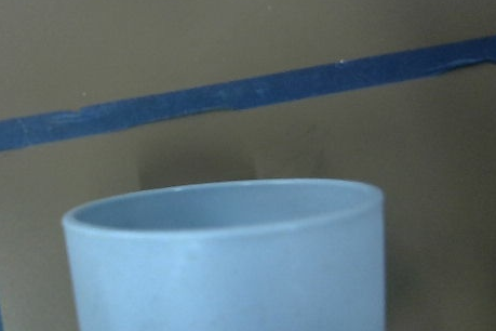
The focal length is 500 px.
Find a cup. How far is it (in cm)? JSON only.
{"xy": [229, 298], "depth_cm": 10.9}
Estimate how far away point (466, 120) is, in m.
0.171
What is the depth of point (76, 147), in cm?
16.7
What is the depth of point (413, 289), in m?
0.169
